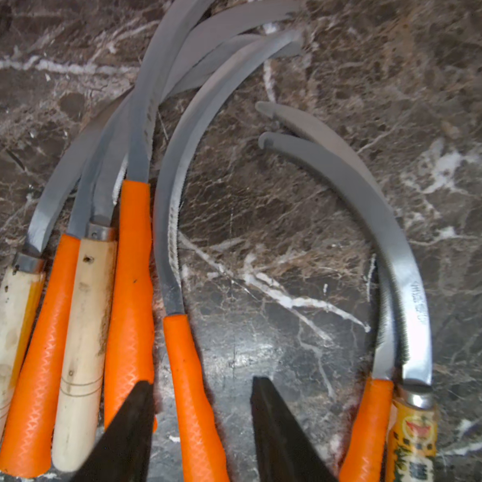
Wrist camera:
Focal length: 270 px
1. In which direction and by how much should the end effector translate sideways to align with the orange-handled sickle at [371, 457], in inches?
Right: 3.8 inches.
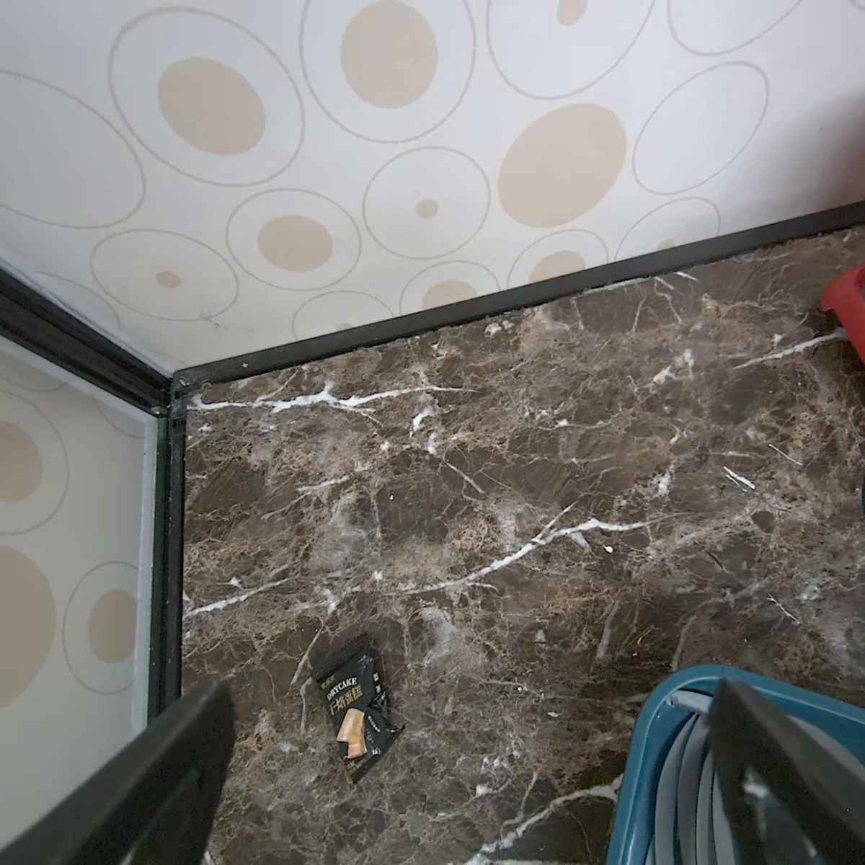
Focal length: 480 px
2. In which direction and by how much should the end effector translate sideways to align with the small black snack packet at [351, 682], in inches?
Left: 3.5 inches.
